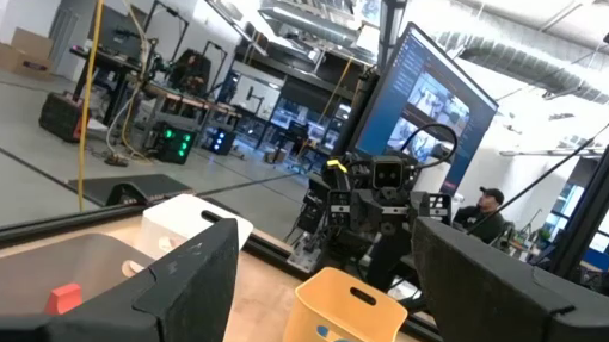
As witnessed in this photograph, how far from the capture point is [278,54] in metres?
5.512

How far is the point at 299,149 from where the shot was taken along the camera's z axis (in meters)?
5.461

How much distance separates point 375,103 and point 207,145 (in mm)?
4775

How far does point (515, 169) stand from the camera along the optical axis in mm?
4992

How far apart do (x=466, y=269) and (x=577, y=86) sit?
5.052 metres

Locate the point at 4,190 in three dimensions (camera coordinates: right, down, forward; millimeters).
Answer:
(-1846, 117, 2269)

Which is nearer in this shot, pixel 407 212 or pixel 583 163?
pixel 407 212

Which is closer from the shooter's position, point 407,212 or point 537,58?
point 407,212

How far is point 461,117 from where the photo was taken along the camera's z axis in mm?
1450

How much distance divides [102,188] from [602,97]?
4908mm

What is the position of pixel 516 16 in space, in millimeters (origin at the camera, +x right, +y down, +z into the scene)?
(2177, -1599, 4065)

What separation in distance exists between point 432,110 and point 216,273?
51.59 inches

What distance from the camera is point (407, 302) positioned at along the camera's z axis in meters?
0.725

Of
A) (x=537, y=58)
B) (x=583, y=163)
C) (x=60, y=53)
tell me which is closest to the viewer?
(x=537, y=58)

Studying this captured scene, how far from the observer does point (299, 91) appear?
5.455 meters

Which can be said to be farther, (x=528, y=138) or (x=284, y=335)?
(x=528, y=138)

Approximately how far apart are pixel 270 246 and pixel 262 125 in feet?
15.635

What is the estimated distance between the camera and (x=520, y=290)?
0.066m

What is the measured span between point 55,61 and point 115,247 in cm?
614.6

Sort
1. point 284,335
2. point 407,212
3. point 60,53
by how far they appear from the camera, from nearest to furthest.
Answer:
1. point 284,335
2. point 407,212
3. point 60,53

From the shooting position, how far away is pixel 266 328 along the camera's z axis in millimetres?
526

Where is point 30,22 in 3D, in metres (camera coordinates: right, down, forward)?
(-3.730, -2.033, 5.049)

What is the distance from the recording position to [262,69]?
18.099 ft
